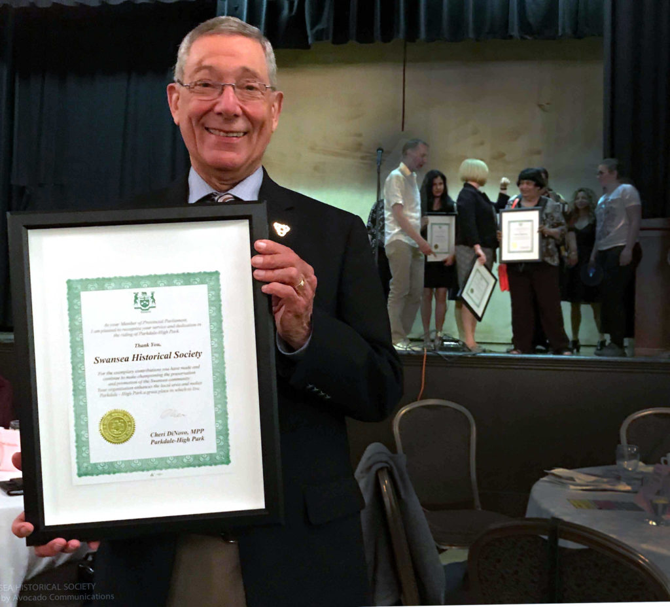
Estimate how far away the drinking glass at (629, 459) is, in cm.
285.7
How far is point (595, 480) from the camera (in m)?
2.773
